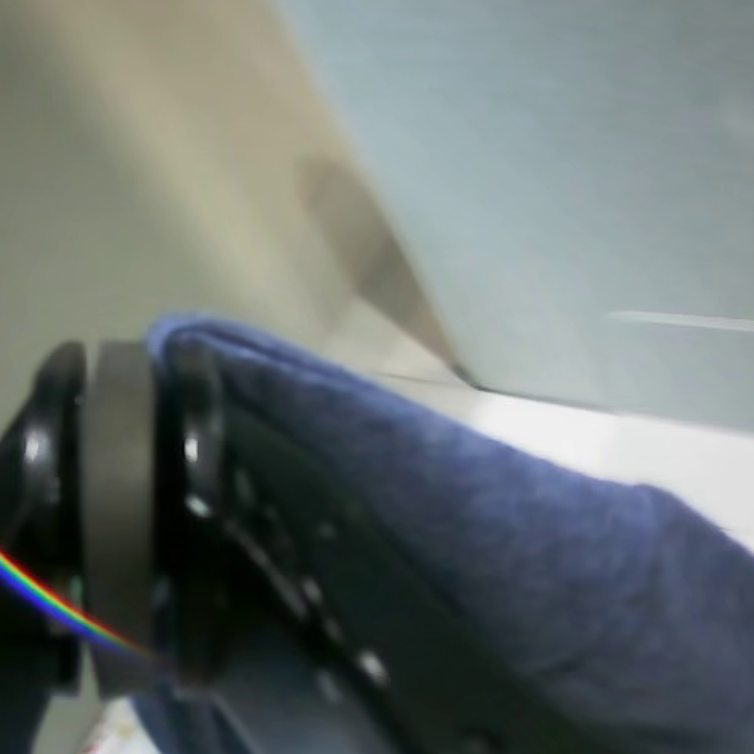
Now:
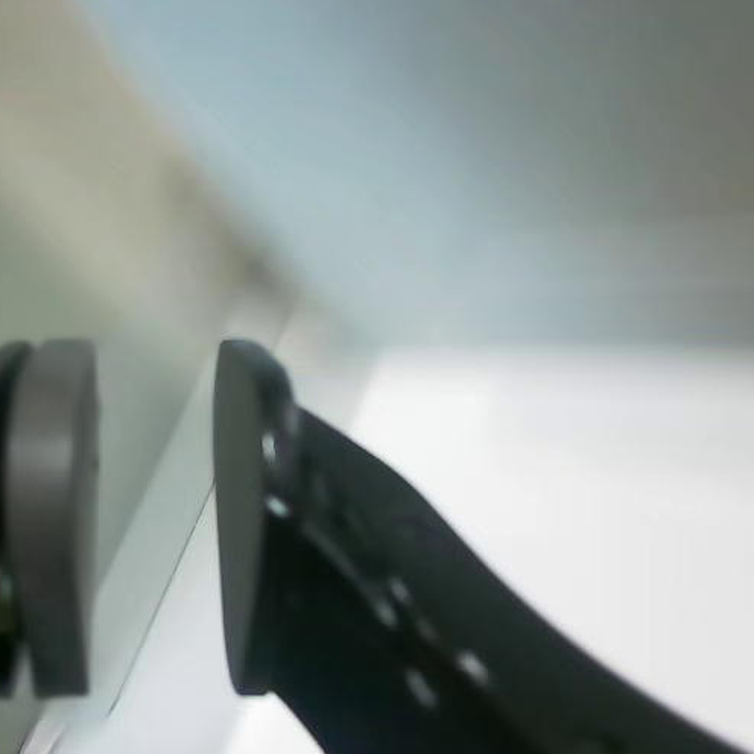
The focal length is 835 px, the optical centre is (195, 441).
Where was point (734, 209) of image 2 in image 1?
out of view
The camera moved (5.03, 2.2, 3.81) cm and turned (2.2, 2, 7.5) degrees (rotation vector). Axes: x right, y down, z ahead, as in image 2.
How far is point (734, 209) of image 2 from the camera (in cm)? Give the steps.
Same point in image 1: out of view, so can't triangulate
Estimated depth ≈ 34.5 cm
